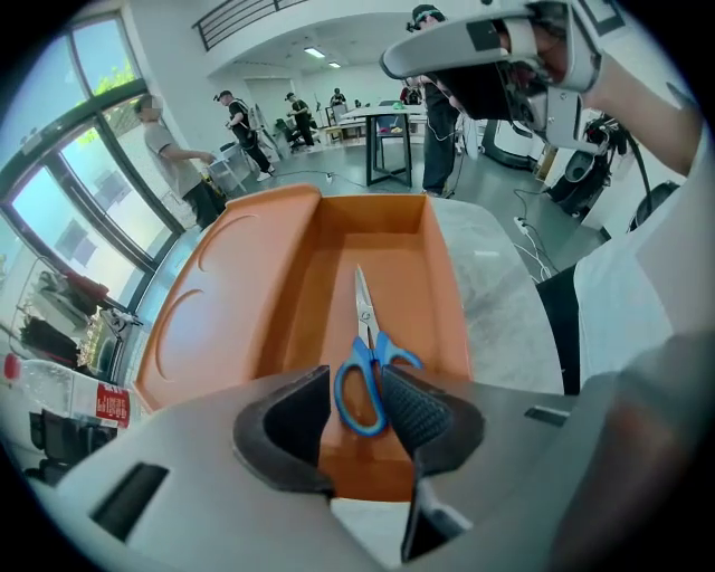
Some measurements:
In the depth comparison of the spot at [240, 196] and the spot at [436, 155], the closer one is the spot at [436, 155].
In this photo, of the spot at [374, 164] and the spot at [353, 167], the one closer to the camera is the spot at [374, 164].
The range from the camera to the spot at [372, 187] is 166 cm.
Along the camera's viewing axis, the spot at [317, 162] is 244 cm out.
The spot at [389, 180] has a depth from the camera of 170 cm.
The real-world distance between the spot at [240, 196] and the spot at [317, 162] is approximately 139 cm.
